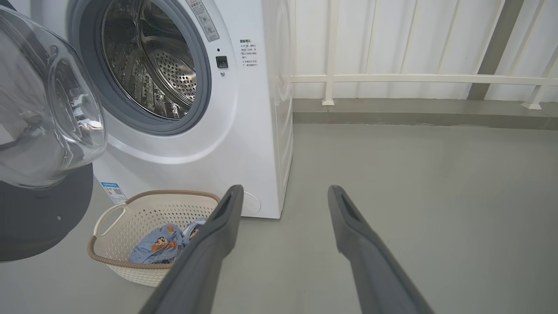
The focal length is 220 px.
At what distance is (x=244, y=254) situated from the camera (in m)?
0.550

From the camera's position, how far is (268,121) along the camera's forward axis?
44.7 cm

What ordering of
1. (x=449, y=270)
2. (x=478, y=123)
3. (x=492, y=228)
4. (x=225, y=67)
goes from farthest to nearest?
(x=478, y=123), (x=492, y=228), (x=449, y=270), (x=225, y=67)

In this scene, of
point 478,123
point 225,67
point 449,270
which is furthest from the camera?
point 478,123

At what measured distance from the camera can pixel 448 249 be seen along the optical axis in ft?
1.711

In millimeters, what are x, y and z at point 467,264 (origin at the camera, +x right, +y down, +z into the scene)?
(446, 256, 483)

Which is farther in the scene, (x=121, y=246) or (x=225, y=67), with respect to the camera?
(x=121, y=246)

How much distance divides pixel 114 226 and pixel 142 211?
8.0 centimetres

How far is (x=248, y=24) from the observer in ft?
1.170

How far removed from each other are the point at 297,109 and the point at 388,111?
473 millimetres

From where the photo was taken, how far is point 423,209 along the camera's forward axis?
2.092ft

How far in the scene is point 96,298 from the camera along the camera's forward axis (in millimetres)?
478

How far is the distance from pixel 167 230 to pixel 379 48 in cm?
120.6

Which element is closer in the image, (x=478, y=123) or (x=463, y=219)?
(x=463, y=219)

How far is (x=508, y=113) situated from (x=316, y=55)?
3.224ft

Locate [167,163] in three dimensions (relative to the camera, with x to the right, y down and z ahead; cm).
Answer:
(-28.8, 2.2, 56.2)

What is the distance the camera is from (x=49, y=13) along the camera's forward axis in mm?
401

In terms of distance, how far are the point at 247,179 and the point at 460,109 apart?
3.849 feet

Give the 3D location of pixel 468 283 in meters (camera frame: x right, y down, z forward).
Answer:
(0.418, 0.280, 0.449)

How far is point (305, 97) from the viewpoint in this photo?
127.6 cm

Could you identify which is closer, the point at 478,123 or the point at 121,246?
the point at 121,246

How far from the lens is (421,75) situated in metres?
1.044

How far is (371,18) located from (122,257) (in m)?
1.323
